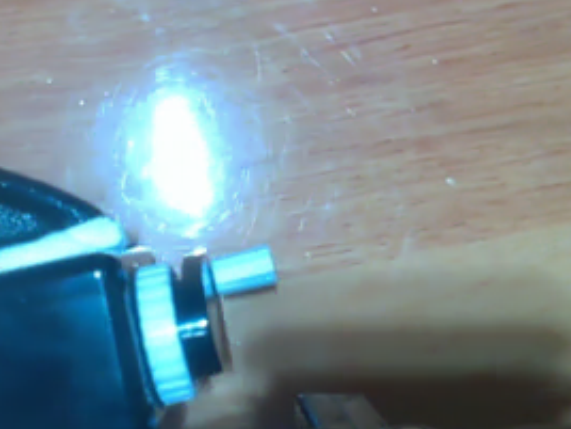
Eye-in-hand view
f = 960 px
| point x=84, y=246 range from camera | 24cm |
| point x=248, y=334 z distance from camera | 29cm |
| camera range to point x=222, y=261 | 26cm |
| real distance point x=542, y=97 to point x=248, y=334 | 11cm |
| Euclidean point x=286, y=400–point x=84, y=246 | 8cm |
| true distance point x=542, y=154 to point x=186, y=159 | 10cm |
